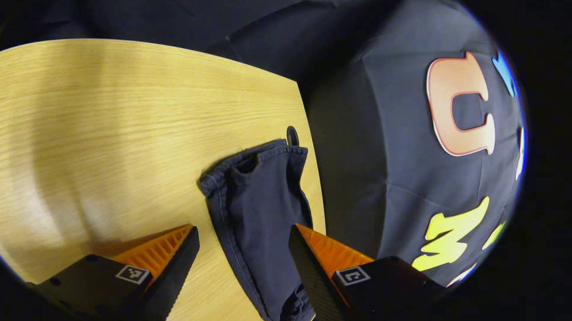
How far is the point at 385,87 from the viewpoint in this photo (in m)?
0.361

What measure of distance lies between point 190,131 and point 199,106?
3.2cm

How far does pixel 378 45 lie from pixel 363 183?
1.246ft

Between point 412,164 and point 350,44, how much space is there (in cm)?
35.0

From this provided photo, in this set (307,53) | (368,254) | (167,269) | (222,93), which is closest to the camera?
(167,269)

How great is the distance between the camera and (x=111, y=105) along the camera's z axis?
0.278 feet

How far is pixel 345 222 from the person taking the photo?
0.506 m

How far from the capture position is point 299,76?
443 millimetres

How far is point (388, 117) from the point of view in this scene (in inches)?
14.95

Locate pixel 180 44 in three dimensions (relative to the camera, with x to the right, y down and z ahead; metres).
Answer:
(-0.285, -0.384, 0.384)

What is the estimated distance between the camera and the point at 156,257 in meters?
0.078

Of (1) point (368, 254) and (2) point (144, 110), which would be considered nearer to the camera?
(2) point (144, 110)

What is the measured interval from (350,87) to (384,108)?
3.68 inches

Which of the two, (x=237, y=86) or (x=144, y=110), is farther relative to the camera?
(x=237, y=86)

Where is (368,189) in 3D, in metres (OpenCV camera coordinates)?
(0.212, 0.083, 0.446)

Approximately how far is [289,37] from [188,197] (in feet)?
1.597

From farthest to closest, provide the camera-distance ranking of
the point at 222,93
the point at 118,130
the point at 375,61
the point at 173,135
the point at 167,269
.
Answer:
the point at 375,61
the point at 222,93
the point at 173,135
the point at 118,130
the point at 167,269

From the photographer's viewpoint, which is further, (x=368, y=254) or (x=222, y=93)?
(x=368, y=254)

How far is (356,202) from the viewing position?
18.52 inches

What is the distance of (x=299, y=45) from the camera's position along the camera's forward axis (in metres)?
0.407

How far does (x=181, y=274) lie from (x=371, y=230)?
1.767 feet

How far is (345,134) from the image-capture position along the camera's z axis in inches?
17.03

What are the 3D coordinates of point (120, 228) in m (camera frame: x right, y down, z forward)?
(-0.110, 0.057, 0.086)
